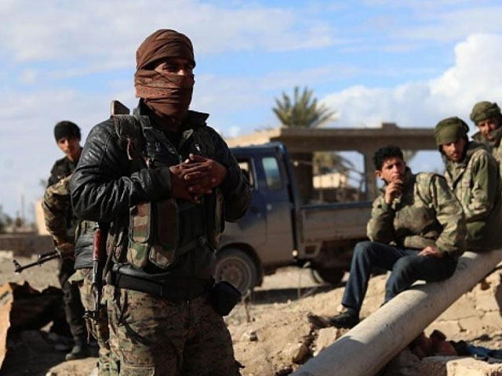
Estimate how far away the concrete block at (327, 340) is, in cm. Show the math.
Endpoints: (313, 348), (339, 331)
Real size ≈ 21.3 cm
Size in pixels = √((339 − 313)² + (348 − 331)²) = 31 px
Focal length ≈ 900 px
Distance = focal length × real size / size in pixels = 900 × 21.3 / 31 = 618.4 cm
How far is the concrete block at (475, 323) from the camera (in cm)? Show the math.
Endpoints: (460, 326), (486, 323)
Real size ≈ 22.7 cm
Size in pixels = √((486 − 460)² + (326 − 323)²) = 26 px
Distance = focal length × real size / size in pixels = 900 × 22.7 / 26 = 785.8 cm
